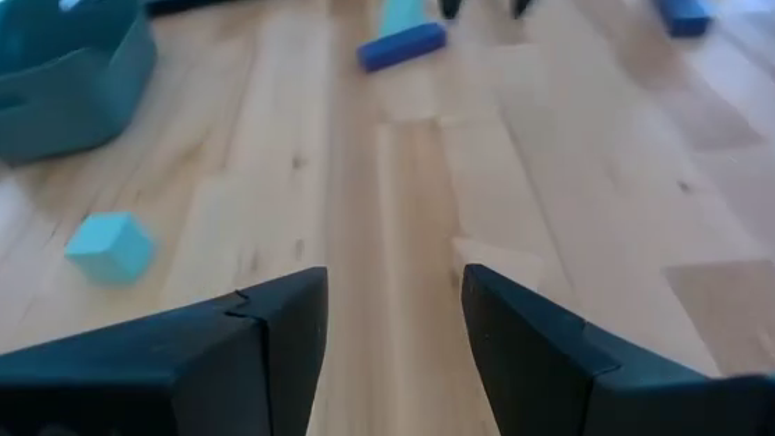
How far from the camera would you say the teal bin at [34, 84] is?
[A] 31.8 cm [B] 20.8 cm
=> A
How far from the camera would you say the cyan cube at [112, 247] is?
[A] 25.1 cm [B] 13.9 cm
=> A
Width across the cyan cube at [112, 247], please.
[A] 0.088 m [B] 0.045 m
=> B
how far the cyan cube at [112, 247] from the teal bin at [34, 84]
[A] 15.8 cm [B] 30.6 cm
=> A
